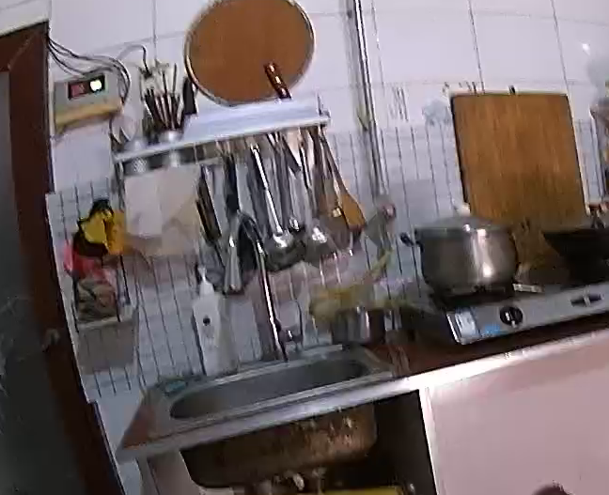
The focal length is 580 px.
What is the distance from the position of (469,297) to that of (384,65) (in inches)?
31.46

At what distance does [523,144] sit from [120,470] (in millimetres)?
1592

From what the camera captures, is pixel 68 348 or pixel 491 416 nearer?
pixel 491 416

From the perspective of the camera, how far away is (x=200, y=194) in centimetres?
155.1

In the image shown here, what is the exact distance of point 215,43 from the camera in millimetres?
1625

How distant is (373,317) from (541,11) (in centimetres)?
123.6

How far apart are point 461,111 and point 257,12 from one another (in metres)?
0.70

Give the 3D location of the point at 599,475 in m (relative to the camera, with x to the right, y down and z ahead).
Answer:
(0.730, 0.562, 1.231)

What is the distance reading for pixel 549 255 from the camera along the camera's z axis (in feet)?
5.17

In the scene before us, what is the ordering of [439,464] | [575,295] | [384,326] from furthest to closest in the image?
[384,326]
[575,295]
[439,464]

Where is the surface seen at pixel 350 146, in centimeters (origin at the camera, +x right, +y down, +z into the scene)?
(12.2, -29.8, 169.0)

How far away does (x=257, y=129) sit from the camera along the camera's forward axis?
5.214 feet

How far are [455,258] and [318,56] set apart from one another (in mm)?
776

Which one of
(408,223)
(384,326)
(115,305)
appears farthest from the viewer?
(408,223)

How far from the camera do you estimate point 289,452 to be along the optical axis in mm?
1139

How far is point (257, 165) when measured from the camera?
5.174ft

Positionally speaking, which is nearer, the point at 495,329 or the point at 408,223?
the point at 495,329

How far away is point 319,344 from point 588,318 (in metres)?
0.73

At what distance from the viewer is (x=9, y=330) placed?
1.57m

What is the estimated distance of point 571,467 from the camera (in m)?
1.22

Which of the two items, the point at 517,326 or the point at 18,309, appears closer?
the point at 517,326

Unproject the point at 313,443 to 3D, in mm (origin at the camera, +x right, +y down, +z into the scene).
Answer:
(11, 398, 1147)

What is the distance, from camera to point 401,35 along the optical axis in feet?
5.69
